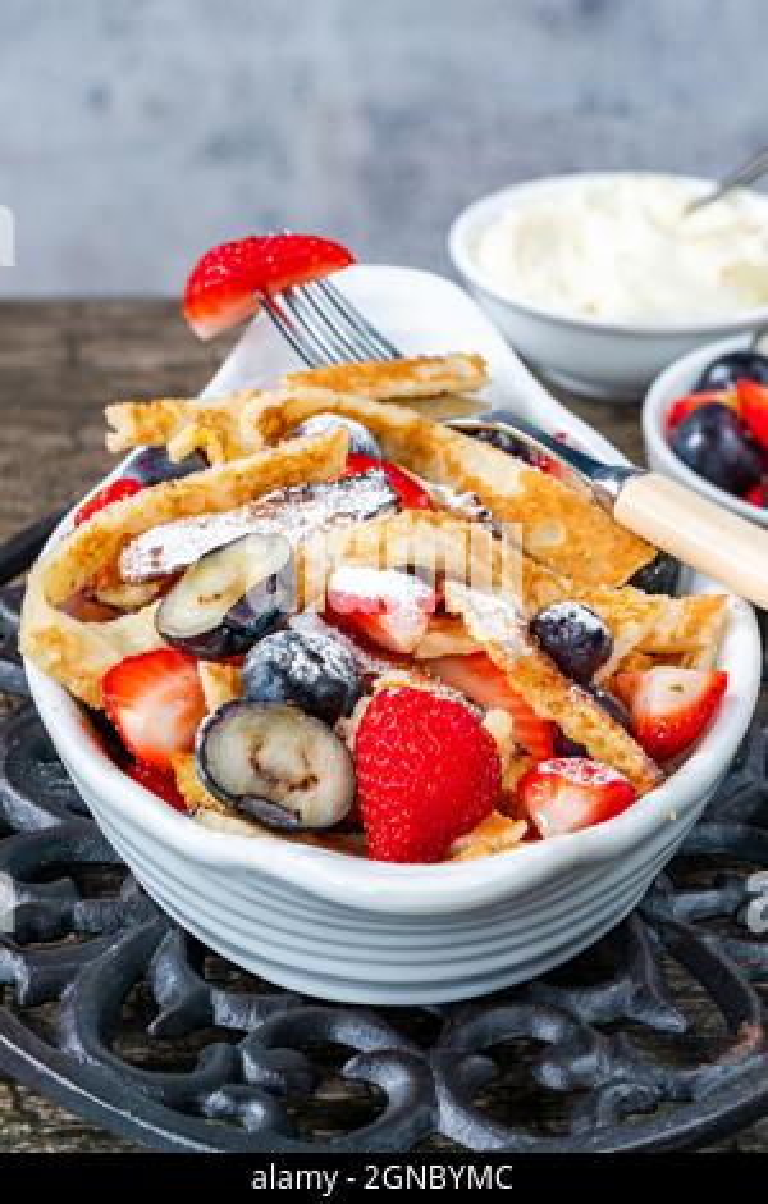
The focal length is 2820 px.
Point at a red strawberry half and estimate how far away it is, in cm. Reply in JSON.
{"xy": [423, 774], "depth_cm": 44.6}
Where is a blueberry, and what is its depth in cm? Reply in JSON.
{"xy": [303, 675], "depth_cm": 45.8}
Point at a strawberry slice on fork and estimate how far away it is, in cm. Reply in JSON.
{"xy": [254, 275], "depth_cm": 58.6}
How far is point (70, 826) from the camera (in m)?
0.515
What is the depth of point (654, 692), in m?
0.477
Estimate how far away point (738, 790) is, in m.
0.532
